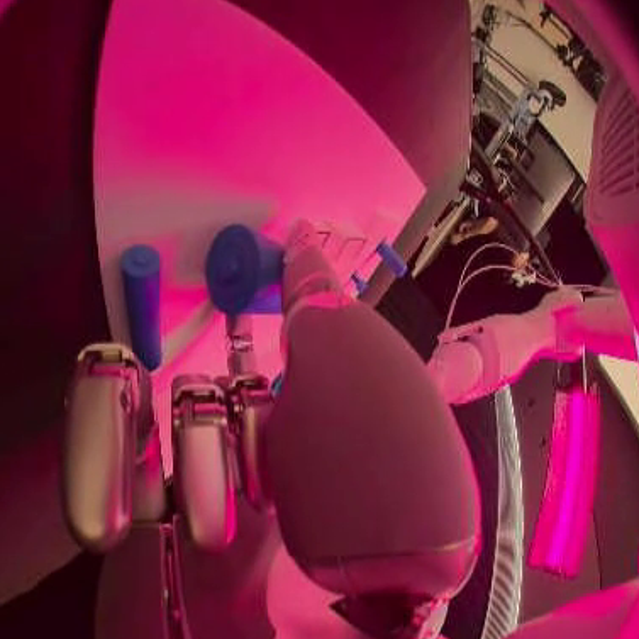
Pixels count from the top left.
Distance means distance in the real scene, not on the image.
Prompt: How far is the spot at pixel 195,227 located from the spot at pixel 160,127? A rough figure will do.
Response: Approximately 4 centimetres.

Prompt: Tell me the distance from the viewpoint to the spot at pixel 160,127. A rough figure will do.
Response: About 5 centimetres from the camera.

Prompt: Camera distance of the spot at pixel 195,227? A rough figure will do.
Response: Somewhere near 8 centimetres.

Prompt: From the camera's point of view, is the spot at pixel 195,166 or the spot at pixel 358,165 farther away?
Response: The spot at pixel 358,165 is the more distant one.

Prompt: What's the distance to the spot at pixel 227,170 from the camera position? A rough figure will do.
Response: Estimated at 8 centimetres.

Prompt: Give me the depth of the spot at pixel 475,390. A rough figure will do.
Response: About 34 centimetres from the camera.

